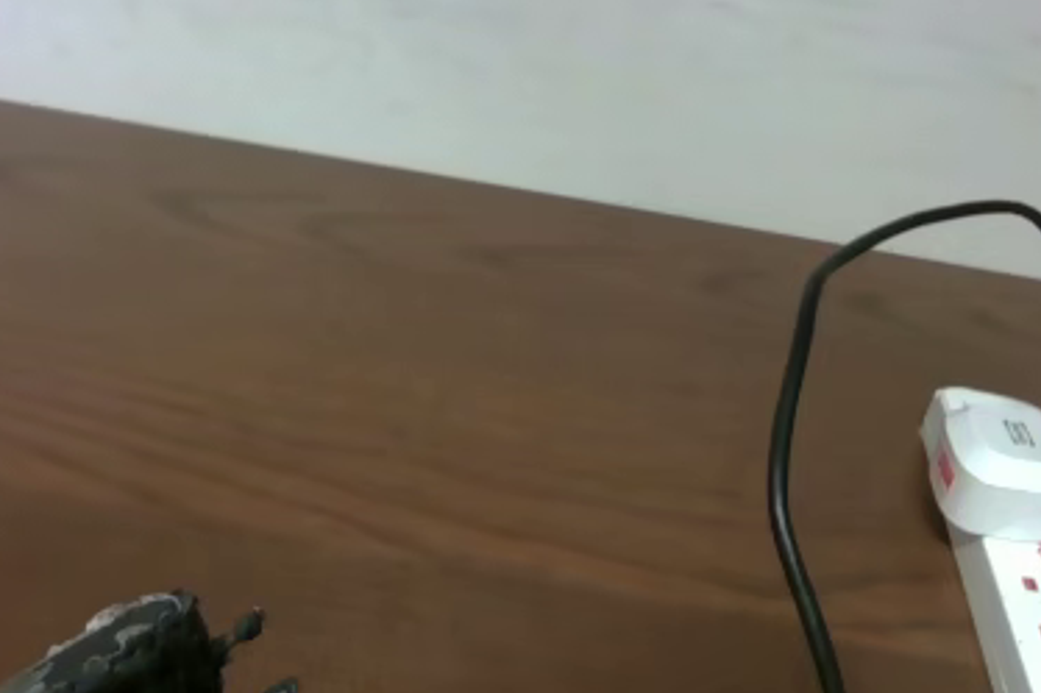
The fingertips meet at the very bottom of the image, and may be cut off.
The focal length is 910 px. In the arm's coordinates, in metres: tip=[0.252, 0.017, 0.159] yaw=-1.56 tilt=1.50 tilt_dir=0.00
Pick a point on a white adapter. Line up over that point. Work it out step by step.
White adapter: at (1034, 491)
Spot straight below the gripper: below the picture
Error right in the picture ≈ 0.158 m
Error up in the picture ≈ 0.198 m
Picture right, in the arm's axes = (cos(yaw), sin(yaw)) = (cos(-1.56), sin(-1.56)) = (0.011, -1.000)
Picture up, in the arm's axes = (-sin(yaw), cos(yaw)) = (1.000, 0.011)
Move = error right × picture right + error up × picture up = 0.158 × (0.011, -1.000) + 0.198 × (1.000, 0.011) = (0.200, -0.156) m
Target = tip + move = (0.252, 0.017) + (0.200, -0.156) = (0.452, -0.139) m
Length of the move = √(0.200² + (-0.156)²) = 0.254 m
Lined up before moving (within 0.02 m)? 0.254 ≥ 0.02, so no
